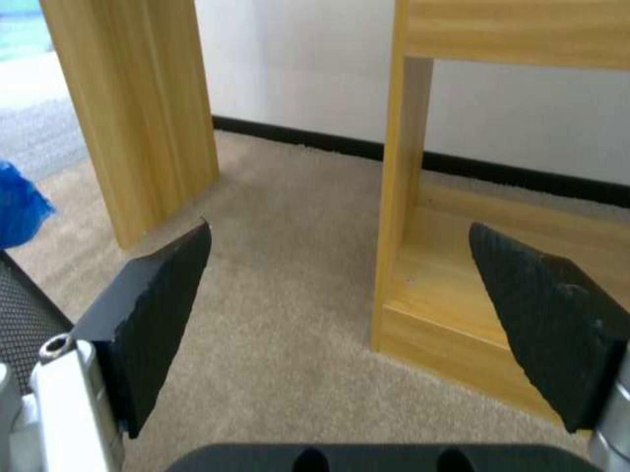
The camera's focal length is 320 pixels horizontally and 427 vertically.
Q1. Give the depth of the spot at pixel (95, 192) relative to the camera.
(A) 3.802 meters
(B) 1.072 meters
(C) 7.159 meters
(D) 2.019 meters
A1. B

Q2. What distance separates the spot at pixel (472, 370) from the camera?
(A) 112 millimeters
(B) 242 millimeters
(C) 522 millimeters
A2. C

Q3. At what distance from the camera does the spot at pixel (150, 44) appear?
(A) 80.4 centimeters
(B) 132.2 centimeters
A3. A

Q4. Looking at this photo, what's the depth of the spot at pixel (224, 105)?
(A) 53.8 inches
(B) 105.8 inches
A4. A

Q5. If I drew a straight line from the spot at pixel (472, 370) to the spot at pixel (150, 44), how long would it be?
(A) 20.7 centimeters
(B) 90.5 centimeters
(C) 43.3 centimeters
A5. B

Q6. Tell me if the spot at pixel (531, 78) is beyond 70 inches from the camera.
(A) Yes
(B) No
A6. B

